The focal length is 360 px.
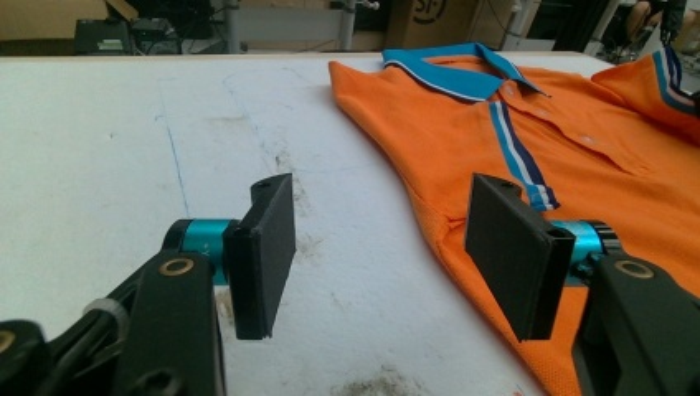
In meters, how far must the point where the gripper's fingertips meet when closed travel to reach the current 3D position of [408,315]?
0.061

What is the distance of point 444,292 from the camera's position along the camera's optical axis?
0.527 feet

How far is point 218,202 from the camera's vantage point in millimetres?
187

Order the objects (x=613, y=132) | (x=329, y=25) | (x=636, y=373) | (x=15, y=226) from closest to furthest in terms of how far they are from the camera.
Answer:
(x=636, y=373) < (x=15, y=226) < (x=613, y=132) < (x=329, y=25)

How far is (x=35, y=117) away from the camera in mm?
226

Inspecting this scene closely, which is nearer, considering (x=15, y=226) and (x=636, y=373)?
(x=636, y=373)

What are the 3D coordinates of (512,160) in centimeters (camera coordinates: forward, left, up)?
(24.3, -11.0, 2.5)

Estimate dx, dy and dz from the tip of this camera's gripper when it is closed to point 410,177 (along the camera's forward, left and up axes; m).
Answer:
(0.103, -0.026, 0.014)

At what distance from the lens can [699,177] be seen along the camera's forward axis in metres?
0.288

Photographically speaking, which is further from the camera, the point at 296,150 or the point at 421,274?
the point at 296,150

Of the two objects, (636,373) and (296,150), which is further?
(296,150)

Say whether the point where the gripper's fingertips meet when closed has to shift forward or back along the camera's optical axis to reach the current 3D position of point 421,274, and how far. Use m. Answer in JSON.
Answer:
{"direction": "forward", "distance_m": 0.055}

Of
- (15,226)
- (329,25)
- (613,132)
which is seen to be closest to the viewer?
(15,226)

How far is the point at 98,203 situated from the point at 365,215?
0.439 feet

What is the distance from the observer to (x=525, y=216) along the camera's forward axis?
0.267 feet

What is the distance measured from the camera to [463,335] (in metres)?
0.144

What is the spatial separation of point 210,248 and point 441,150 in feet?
0.649

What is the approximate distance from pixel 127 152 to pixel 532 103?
1.171ft

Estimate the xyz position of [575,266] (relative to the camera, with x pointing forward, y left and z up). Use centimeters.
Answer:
(7.8, -4.9, -1.5)

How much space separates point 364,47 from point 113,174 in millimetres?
2449

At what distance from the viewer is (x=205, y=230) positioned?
0.082 m

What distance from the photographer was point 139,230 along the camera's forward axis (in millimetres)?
165

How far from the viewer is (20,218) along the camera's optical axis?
160 millimetres

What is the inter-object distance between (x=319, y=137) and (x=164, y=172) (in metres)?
0.103

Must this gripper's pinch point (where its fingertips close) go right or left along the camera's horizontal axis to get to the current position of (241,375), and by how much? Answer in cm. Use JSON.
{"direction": "left", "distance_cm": 4.6}

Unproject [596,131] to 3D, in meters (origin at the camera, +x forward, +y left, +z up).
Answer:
(0.331, -0.230, 0.062)

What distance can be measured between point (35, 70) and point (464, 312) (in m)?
0.354
